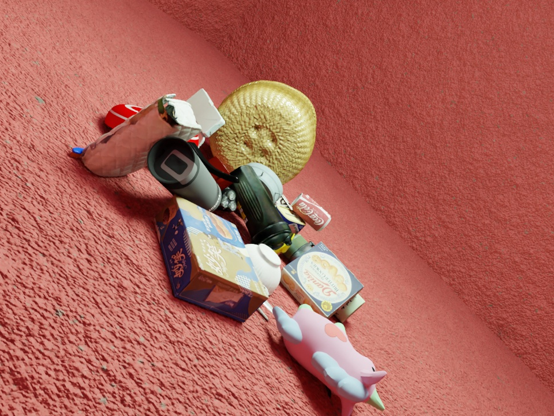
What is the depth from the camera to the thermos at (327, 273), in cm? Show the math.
Opposite edges: (288, 248), (353, 313)
Physical size across the line of sight ≈ 22.1 cm
Size in the image = √((353 - 288)² + (313 - 248)²) = 92 px
Focal length ≈ 530 px
Distance = focal length × physical size / size in the image = 530 × 22.1 / 92 = 127.3 cm
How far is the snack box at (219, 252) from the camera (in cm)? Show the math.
Opposite edges: (177, 197), (238, 321)
Physical size across the line of sight ≈ 24.1 cm
Size in the image = √((238 - 177)² + (321 - 197)²) = 138 px
Distance = focal length × physical size / size in the image = 530 × 24.1 / 138 = 92.6 cm
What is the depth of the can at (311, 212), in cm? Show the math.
Opposite edges: (295, 198), (326, 226)
Physical size across the line of sight ≈ 10.5 cm
Size in the image = √((326 - 295)² + (226 - 198)²) = 42 px
Distance = focal length × physical size / size in the image = 530 × 10.5 / 42 = 132.5 cm
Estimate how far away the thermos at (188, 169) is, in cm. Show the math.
Opposite edges: (154, 143), (217, 207)
Physical size across the line of sight ≈ 16.9 cm
Size in the image = √((217 - 154)² + (207 - 143)²) = 90 px
Distance = focal length × physical size / size in the image = 530 × 16.9 / 90 = 99.5 cm
